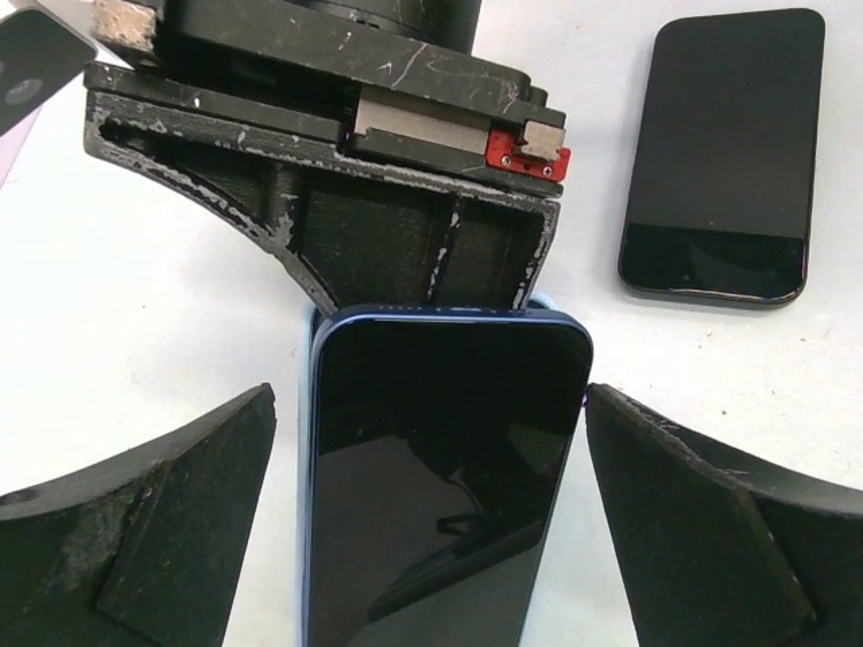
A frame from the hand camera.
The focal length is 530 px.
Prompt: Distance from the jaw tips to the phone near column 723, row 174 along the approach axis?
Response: 4.6 in.

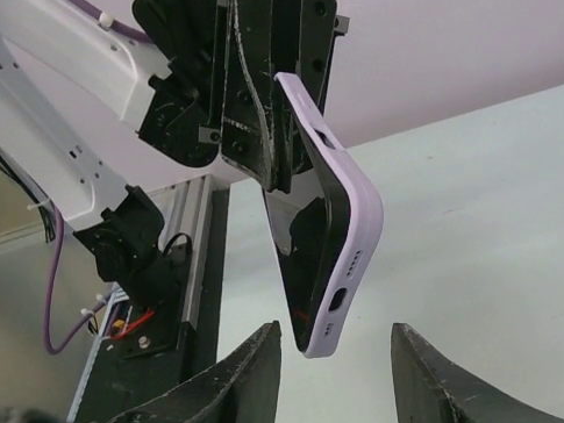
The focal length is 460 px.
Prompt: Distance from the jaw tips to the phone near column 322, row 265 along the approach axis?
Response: 0.7 in.

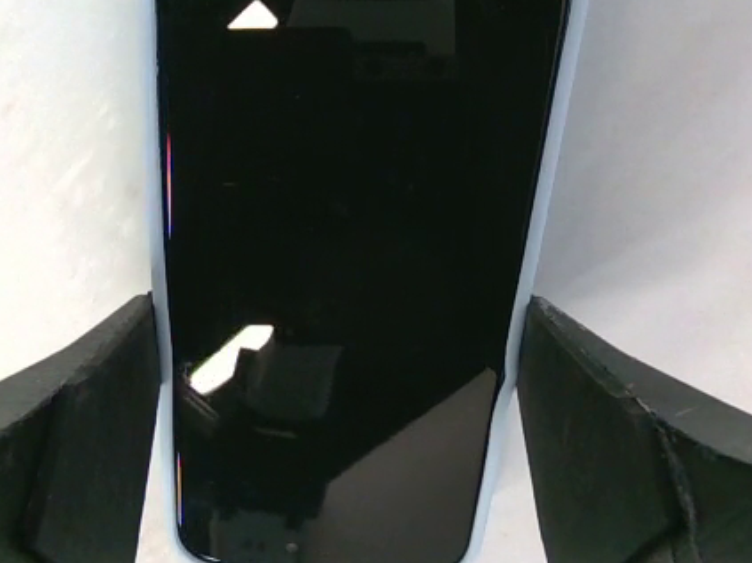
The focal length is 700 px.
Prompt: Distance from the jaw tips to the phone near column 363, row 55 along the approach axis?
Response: 0.7 in.

